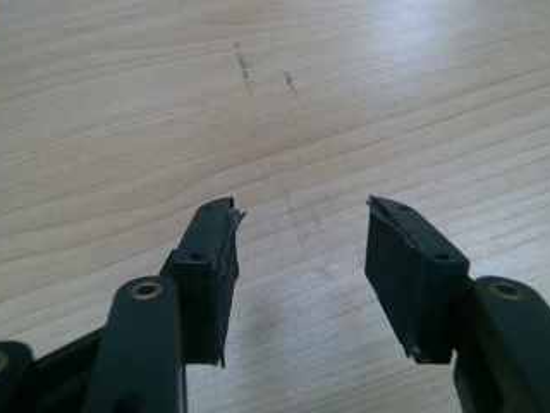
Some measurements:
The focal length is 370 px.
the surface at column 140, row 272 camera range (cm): 15
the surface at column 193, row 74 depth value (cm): 20
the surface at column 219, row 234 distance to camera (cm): 8
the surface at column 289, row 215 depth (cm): 16
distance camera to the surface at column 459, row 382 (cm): 7
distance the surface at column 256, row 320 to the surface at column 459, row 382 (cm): 8
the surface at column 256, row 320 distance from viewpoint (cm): 14
